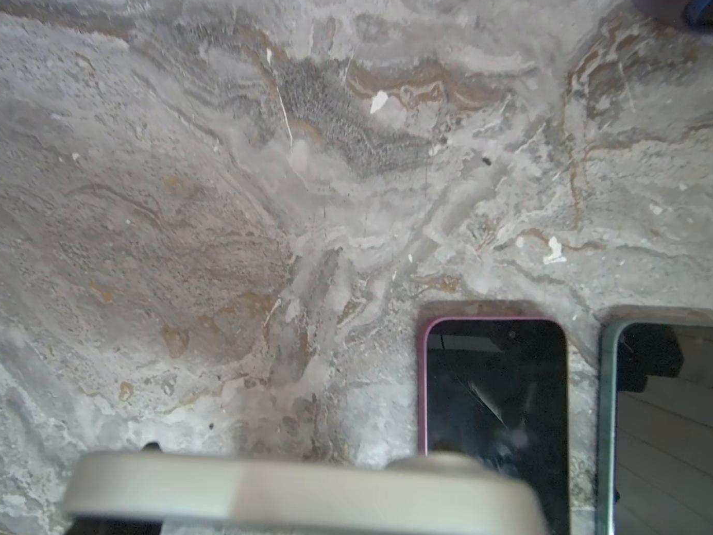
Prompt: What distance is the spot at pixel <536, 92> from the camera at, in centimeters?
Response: About 20.5 centimeters.

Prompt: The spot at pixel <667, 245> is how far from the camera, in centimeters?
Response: Maybe 21.7 centimeters.

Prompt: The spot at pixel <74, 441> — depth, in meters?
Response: The camera is 0.150 meters from the spot at pixel <74, 441>.

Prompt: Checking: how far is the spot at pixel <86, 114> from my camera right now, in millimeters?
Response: About 156 millimeters.

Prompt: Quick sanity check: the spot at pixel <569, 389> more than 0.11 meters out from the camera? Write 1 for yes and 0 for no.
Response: 1

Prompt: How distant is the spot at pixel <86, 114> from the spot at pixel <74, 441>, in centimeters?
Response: It's about 15.5 centimeters.

